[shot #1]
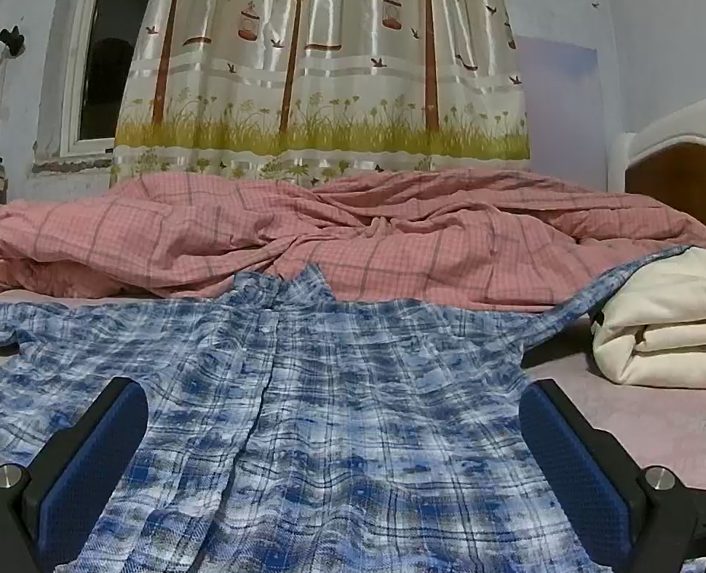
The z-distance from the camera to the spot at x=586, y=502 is 7.4 centimetres.
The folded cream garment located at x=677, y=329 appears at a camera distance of 38.3 centimetres.
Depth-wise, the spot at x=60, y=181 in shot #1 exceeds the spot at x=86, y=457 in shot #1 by 130.6 centimetres.
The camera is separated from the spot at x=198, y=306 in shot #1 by 64.3 centimetres.
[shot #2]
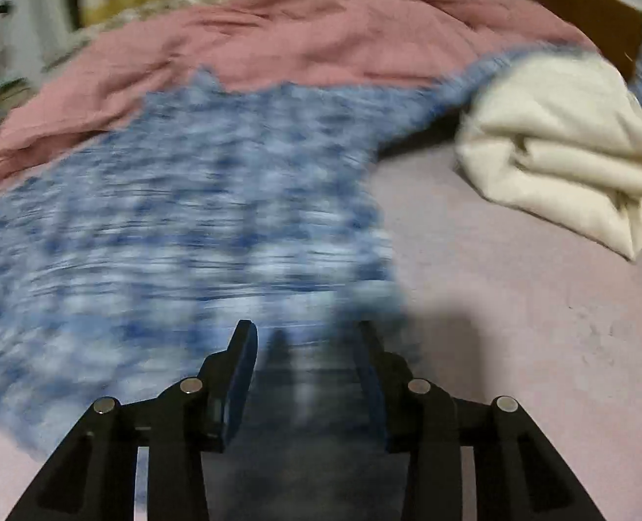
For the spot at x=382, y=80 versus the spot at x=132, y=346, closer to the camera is the spot at x=132, y=346.
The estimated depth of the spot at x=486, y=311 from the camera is 15.0 centimetres.
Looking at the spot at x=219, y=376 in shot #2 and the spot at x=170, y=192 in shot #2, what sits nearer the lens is the spot at x=219, y=376 in shot #2.
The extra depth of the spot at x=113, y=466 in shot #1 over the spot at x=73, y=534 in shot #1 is 2.1 centimetres.
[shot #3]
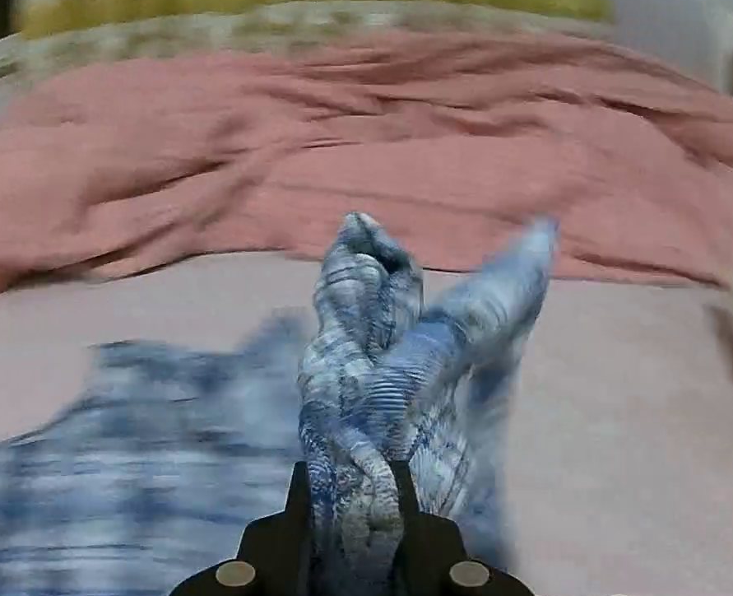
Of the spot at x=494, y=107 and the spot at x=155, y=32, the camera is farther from the spot at x=155, y=32.
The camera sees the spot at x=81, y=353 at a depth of 38.7 centimetres.
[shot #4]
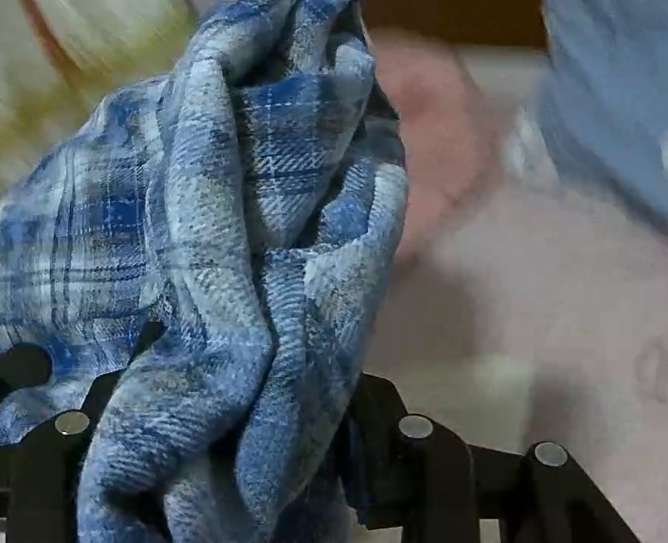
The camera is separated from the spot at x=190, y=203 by 9.3 centimetres.
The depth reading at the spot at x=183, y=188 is 9.3 centimetres.
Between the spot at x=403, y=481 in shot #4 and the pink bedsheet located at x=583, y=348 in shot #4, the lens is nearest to the spot at x=403, y=481 in shot #4.
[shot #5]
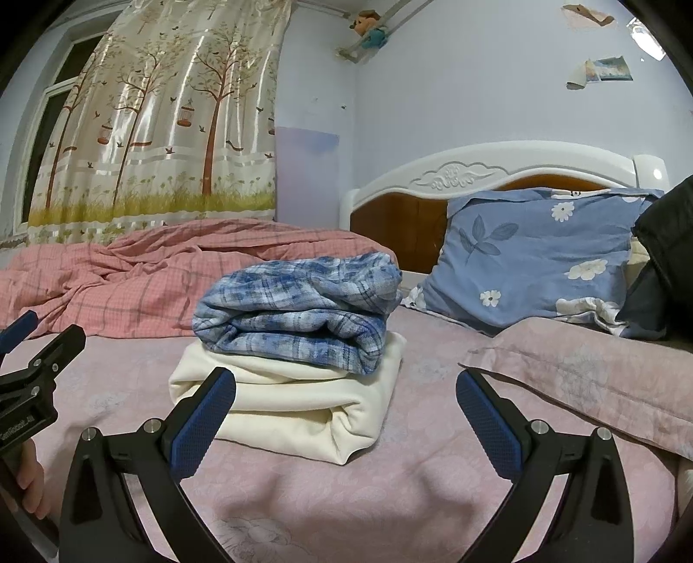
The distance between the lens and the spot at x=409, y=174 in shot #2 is 24.9 centimetres.
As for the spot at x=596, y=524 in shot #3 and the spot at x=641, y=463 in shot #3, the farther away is the spot at x=641, y=463 in shot #3.
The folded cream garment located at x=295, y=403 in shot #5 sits 21.0 centimetres from the camera.
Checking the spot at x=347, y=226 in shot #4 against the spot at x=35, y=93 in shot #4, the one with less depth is the spot at x=347, y=226 in shot #4.
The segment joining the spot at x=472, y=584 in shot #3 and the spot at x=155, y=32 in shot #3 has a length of 116.0 centimetres.
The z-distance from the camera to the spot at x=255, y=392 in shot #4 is 8.5 centimetres.
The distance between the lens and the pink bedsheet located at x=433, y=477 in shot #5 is 18.2 centimetres.
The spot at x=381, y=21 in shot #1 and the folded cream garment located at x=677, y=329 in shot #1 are 122.5 centimetres apart.
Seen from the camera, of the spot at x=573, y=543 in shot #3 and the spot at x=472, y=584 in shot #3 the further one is the spot at x=573, y=543 in shot #3.
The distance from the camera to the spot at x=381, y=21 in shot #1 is 121.1 centimetres.
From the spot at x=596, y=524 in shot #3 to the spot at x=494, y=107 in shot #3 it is 52.0 centimetres.
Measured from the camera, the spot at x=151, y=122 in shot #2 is 42.1 centimetres away.
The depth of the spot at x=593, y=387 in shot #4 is 33.0 centimetres.
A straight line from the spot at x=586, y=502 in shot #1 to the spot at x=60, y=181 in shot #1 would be 177.9 centimetres long.
